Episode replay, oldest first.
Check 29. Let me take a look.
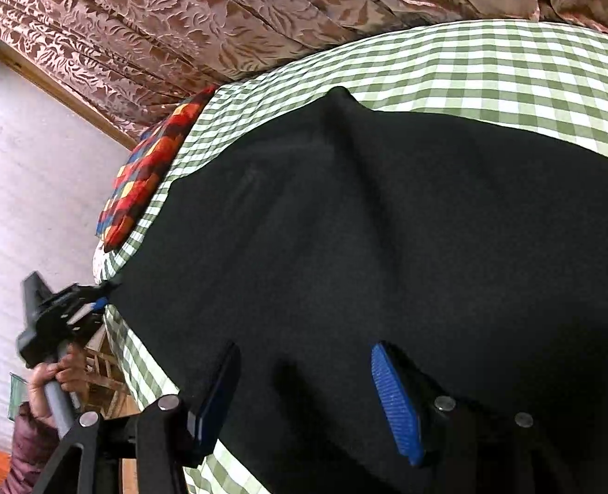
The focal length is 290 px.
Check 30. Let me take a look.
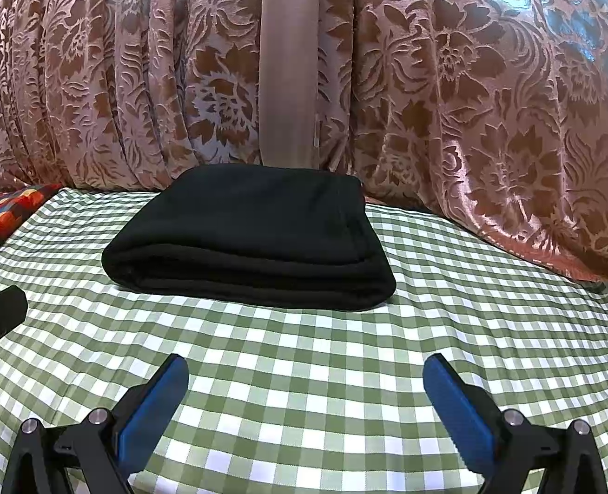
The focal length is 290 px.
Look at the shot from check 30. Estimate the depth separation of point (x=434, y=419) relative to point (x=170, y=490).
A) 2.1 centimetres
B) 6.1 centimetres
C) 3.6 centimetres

B

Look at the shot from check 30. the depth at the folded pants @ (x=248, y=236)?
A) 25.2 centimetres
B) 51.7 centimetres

A

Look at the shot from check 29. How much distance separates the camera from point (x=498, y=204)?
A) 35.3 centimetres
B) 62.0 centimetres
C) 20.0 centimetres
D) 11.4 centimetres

D

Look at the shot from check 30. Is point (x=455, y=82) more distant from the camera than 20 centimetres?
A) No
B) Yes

B

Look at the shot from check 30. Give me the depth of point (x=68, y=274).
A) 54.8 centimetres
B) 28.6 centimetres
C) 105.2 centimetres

B

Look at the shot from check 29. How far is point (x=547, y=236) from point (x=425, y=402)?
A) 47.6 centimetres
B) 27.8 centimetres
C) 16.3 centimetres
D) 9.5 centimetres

D

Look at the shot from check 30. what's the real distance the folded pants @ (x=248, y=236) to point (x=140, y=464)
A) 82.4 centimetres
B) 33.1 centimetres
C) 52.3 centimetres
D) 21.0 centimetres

D

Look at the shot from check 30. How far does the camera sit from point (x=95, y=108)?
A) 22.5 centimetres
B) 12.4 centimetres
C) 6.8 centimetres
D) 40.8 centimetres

D

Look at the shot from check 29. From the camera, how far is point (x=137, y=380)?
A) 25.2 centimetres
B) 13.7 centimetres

A

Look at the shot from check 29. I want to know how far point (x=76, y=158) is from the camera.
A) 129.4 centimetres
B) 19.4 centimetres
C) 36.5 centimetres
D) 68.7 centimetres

A

